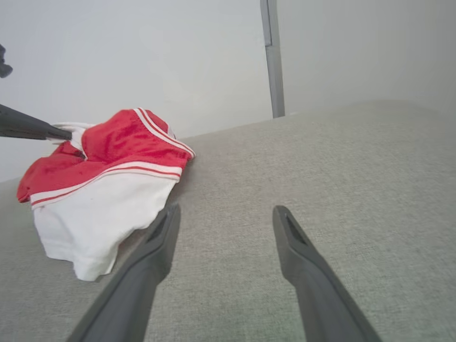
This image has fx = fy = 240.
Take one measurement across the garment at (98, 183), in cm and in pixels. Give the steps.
True size ≈ 19.5 cm
Edge pixels: (47, 255), (150, 111)
Size in pixels = √((150 - 47)² + (255 - 111)²) = 177 px
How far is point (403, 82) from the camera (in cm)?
58.6
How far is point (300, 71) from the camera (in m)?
0.569
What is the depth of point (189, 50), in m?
0.527
